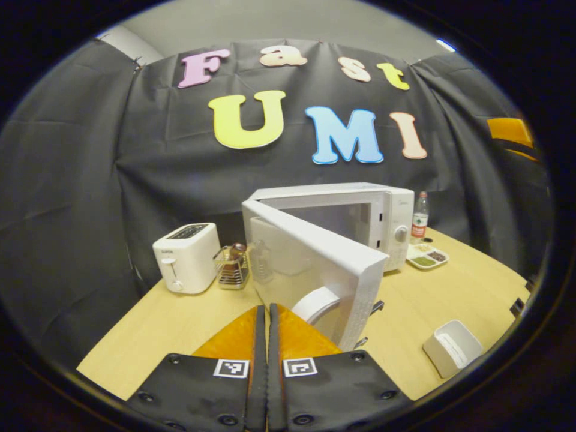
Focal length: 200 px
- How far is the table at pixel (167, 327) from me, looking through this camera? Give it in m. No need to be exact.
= 0.31
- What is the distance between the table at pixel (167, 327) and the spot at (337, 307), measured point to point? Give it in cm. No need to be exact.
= 42
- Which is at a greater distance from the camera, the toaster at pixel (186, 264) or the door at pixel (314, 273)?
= toaster
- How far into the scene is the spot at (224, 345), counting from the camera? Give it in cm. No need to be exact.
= 8
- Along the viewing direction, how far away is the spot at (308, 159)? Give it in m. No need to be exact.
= 0.79
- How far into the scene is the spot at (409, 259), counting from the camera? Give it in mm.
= 551
